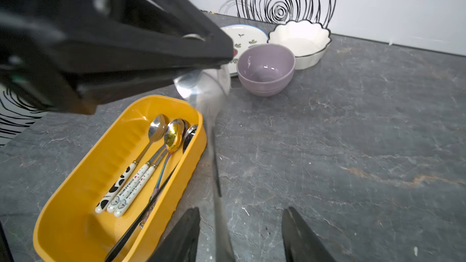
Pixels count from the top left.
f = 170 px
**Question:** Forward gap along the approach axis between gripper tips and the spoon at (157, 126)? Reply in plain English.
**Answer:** Still 24.0 cm.

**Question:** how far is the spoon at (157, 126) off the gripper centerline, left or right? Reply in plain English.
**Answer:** Maybe 16.9 cm left.

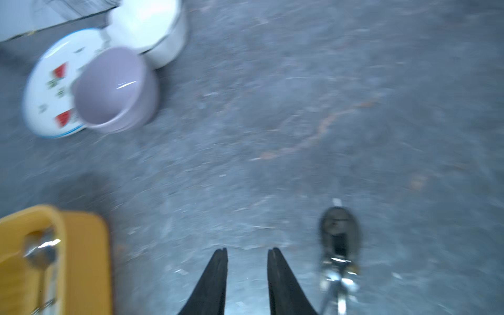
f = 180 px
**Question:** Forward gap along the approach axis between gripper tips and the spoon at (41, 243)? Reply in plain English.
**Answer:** Still 10.7 cm.

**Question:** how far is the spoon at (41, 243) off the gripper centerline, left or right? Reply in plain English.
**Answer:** Maybe 29.4 cm left.

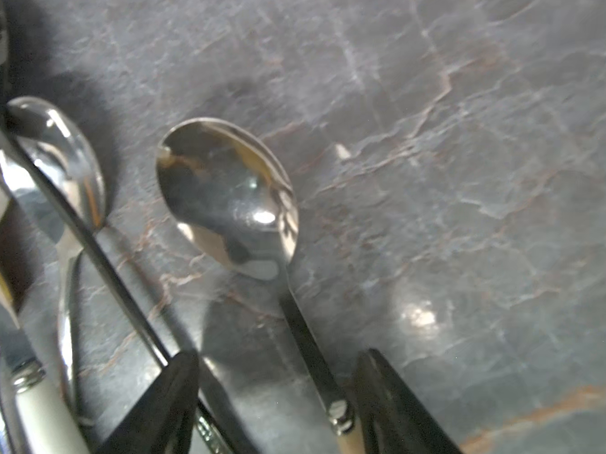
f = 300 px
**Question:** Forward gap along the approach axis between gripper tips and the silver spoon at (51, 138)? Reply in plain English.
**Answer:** Still 2.9 cm.

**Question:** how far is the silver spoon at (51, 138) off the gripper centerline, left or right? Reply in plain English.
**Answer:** Maybe 7.1 cm left.

